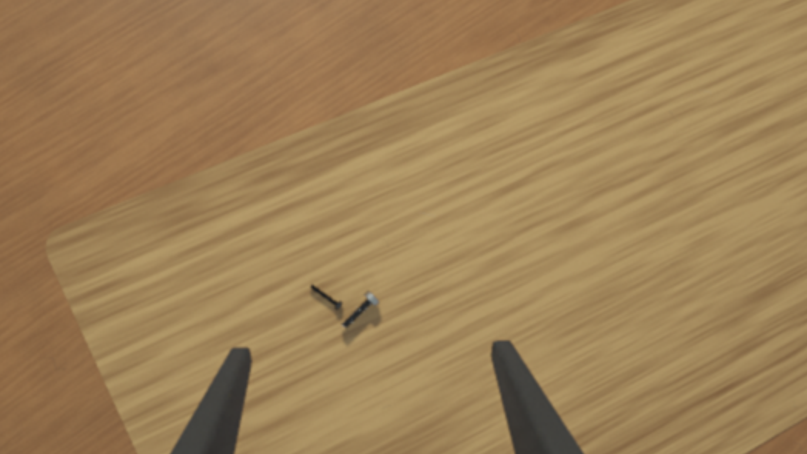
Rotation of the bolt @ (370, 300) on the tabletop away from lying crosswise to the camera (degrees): 44
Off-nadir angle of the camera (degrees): 13
